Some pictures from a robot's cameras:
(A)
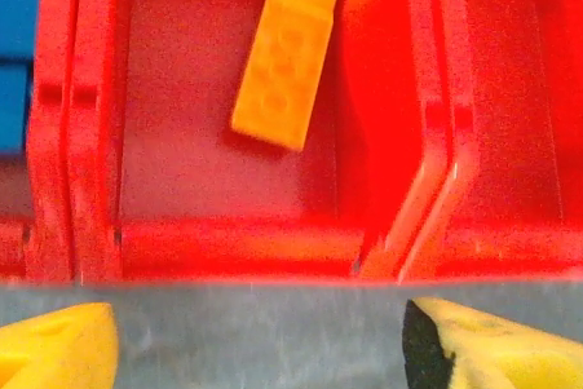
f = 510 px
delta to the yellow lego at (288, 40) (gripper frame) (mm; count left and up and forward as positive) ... (-14, 13, 152)
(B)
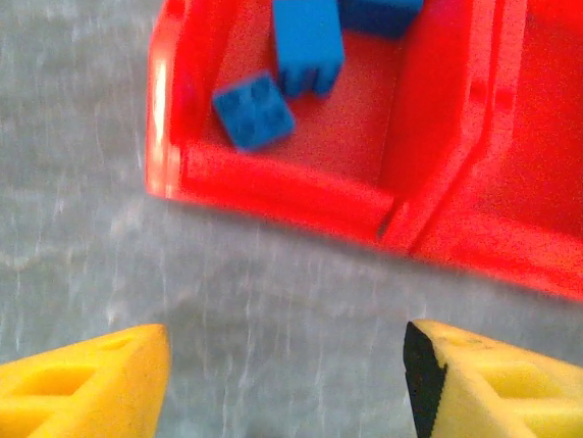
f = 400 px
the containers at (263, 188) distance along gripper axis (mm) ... 85
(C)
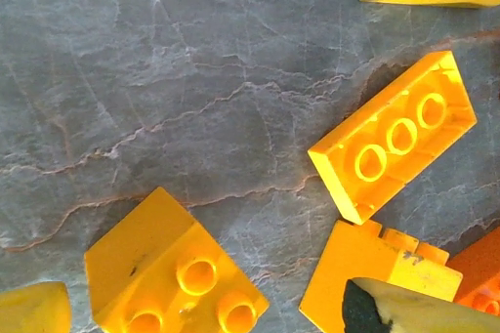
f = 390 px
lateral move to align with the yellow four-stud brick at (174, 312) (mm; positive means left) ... 7
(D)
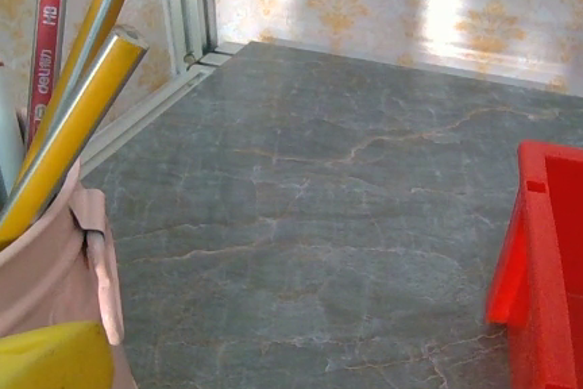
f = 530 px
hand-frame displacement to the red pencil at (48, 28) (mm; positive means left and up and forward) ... (89, 39, 77)
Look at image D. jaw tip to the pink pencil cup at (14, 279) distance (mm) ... 81
